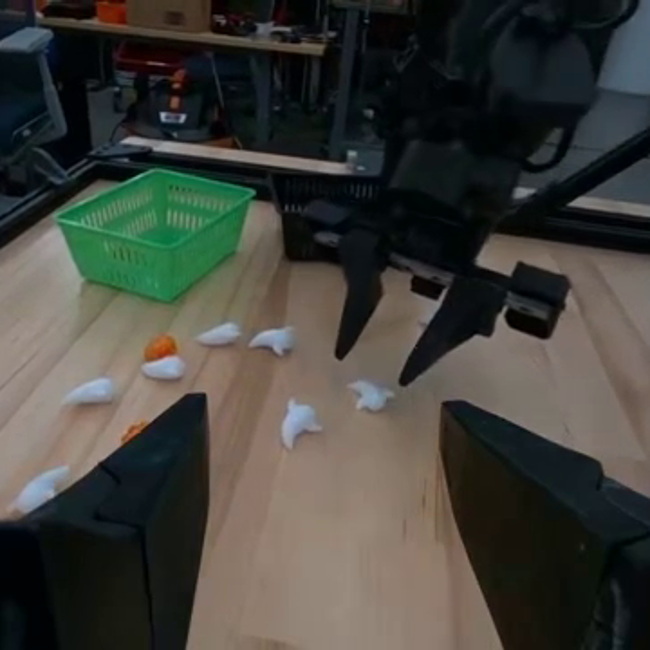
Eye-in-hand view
**Question:** Should a planner that only sees the right half of the picture be able to grasp the orange pumpkin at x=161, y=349?
**Answer:** no

**Question:** Which side should I shove the orange pumpkin from, right or left, so it slides out of the frame across the more distant side edge?
**Answer:** left

